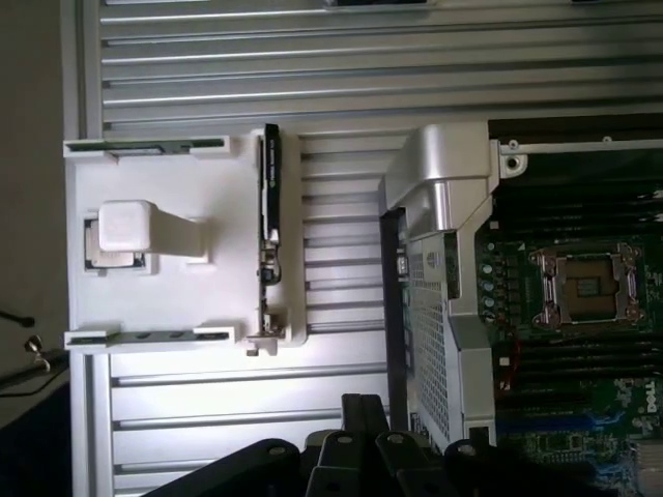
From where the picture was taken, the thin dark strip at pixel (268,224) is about 29.7 cm away.
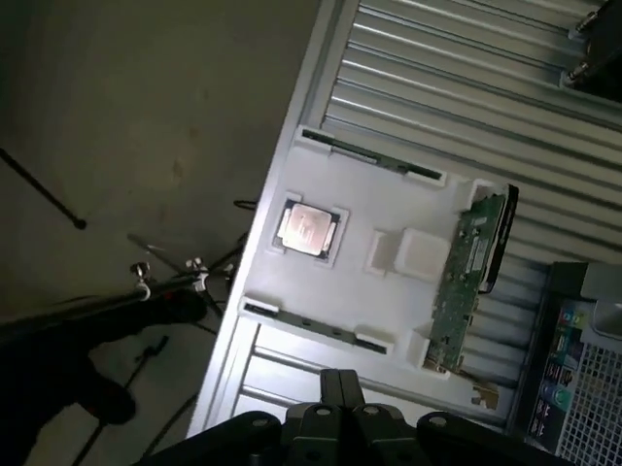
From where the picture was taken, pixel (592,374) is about 30.0 cm away.
